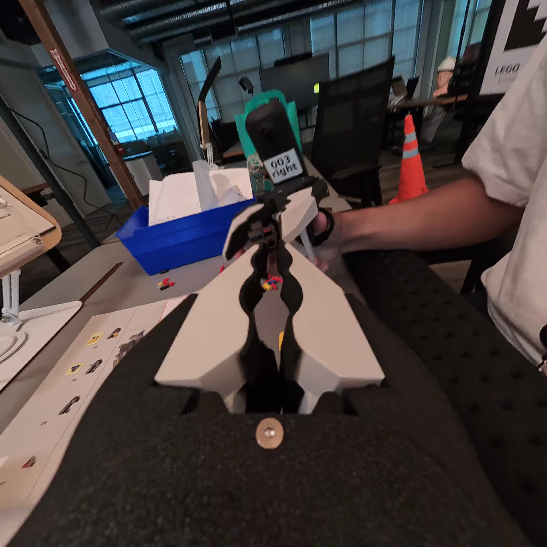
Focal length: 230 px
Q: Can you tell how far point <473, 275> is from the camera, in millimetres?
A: Approx. 409 mm
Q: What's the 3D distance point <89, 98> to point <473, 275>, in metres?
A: Approx. 4.953 m
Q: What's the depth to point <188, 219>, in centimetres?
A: Approx. 43.1 cm
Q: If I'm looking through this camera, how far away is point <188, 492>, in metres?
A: Approx. 0.042 m
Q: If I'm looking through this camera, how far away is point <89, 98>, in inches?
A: Approx. 132.1 in
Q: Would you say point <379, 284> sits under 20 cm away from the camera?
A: No
